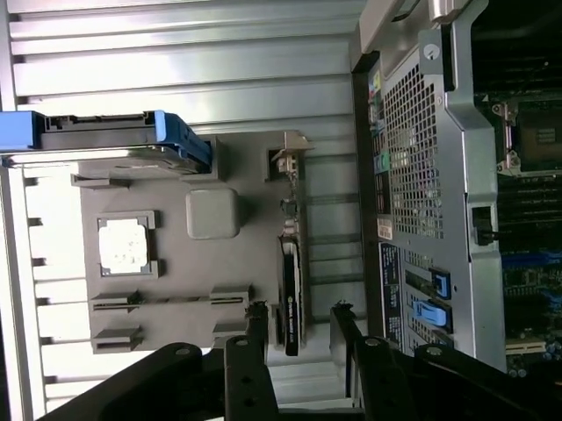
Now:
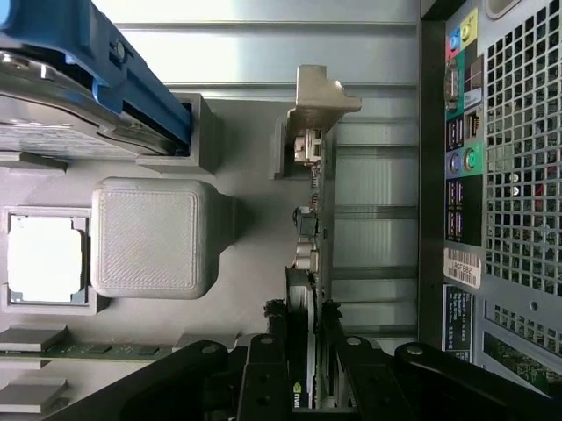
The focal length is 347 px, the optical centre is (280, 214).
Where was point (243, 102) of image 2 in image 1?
[241, 133]
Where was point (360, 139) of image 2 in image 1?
[319, 151]
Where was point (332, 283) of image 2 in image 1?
[309, 247]
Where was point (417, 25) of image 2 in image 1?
[350, 75]
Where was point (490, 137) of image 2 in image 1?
[390, 148]
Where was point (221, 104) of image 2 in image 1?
[226, 136]
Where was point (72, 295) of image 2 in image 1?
[141, 267]
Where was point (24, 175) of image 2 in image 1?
[102, 193]
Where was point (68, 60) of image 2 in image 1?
[174, 145]
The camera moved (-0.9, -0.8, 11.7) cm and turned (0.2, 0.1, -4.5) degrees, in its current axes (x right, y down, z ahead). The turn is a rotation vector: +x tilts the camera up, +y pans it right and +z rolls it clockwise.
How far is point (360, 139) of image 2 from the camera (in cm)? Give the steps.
Match in image 1: (319, 151)
Lens distortion: small
Corrected for the turn = (319, 151) rotated by (-0.2, -0.1, 4.5) degrees = (323, 155)
Parallax in x = 323 − 360 = -37 px
Pixels from centre = 323 − 280 = 43 px
Depth = (focal length × move right − pixels from centre × move ahead) / parallax = (347 × (-0.9) − 43 × 11.7) / (-37) = (-312.3 − 503.1) / (-37) = -815.4 / (-37) = 22.0 cm
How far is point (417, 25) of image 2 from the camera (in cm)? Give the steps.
Match in image 1: (350, 75)
Lens distortion: small
Corrected for the turn = (350, 75) rotated by (-0.2, -0.1, 4.5) degrees = (360, 82)
Parallax in x = 360 − 417 = -57 px
Pixels from centre = 360 − 280 = 80 px
Depth = (focal length × move right − pixels from centre × move ahead) / parallax = (347 × (-0.9) − 80 × 11.7) / (-57) = (-312.3 − 936) / (-57) = -1248.3 / (-57) = 21.9 cm
